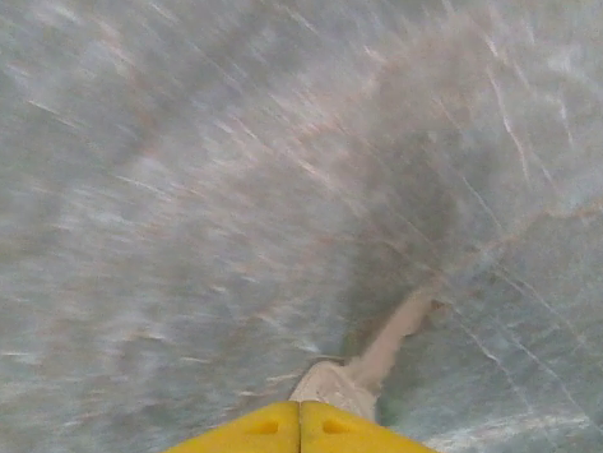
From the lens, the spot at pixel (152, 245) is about 15 cm away.
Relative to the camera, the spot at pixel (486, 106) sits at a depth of 12 cm.
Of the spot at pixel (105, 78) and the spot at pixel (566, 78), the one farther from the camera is the spot at pixel (105, 78).
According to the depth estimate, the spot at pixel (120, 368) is 15 cm from the camera.
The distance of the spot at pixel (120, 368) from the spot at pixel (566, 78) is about 15 cm.
